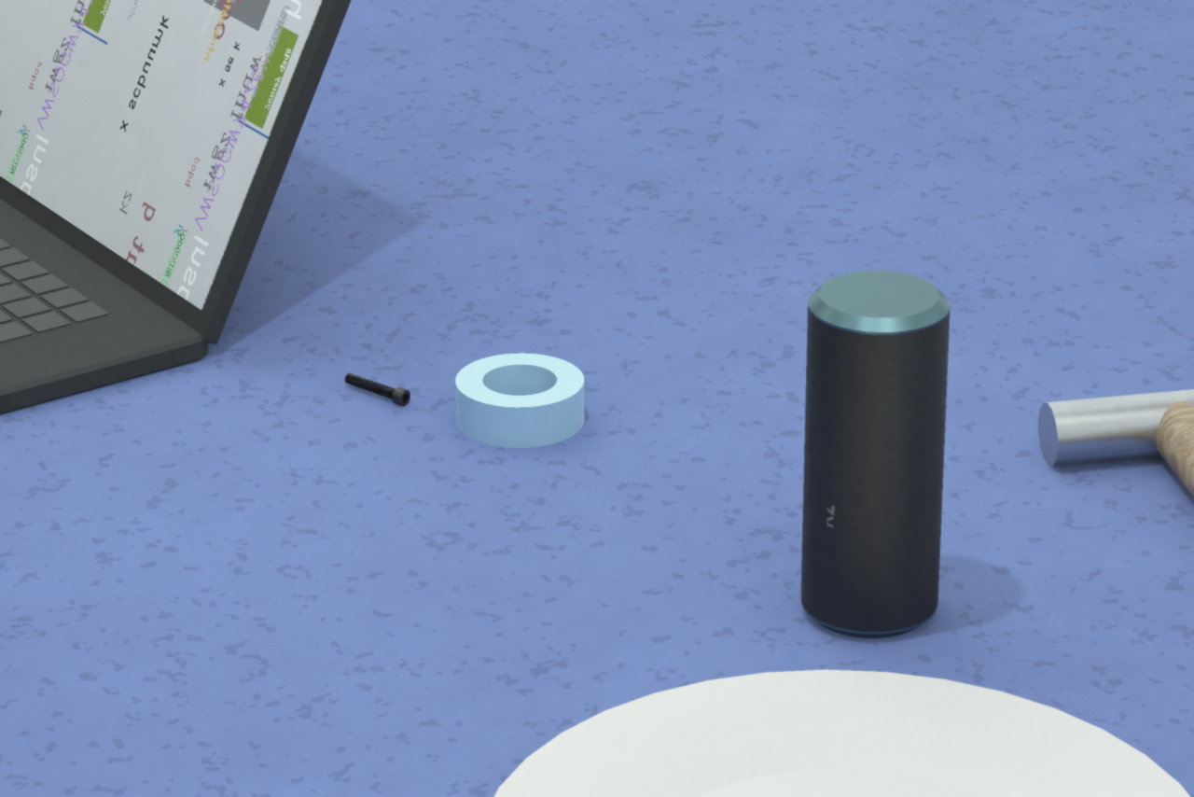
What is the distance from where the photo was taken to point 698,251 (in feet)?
6.049

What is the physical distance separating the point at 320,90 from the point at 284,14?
1.022 feet

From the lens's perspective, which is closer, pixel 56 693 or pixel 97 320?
pixel 56 693

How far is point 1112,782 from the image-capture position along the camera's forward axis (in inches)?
54.21

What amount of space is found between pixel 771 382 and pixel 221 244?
0.821 feet

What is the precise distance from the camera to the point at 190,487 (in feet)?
5.306

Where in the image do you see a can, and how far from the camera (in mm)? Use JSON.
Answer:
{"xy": [874, 453], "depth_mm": 1461}

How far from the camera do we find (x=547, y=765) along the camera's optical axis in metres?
1.385

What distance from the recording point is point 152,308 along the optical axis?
69.06 inches

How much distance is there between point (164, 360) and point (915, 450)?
0.401 m

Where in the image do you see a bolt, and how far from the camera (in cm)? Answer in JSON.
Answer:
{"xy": [380, 389], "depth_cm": 169.3}

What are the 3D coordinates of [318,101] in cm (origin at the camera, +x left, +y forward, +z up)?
(14.4, 202.5, 15.4)

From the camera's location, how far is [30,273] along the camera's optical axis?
5.864ft

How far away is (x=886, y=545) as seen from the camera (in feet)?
4.848

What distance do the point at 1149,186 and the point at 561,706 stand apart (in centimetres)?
58.8

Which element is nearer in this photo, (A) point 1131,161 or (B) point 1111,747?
(B) point 1111,747

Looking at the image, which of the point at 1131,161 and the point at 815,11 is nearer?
the point at 1131,161

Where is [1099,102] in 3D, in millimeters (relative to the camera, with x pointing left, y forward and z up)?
(-259, 2023, 153)

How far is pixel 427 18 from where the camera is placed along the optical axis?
2.141 meters
